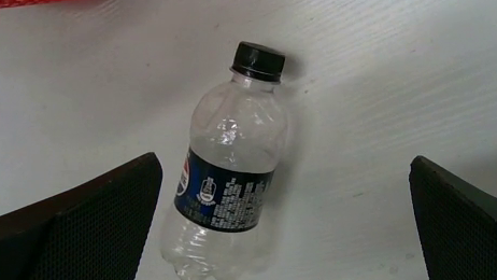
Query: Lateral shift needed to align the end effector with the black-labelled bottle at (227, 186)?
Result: left: 0.038 metres
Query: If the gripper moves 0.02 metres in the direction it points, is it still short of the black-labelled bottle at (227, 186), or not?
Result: yes
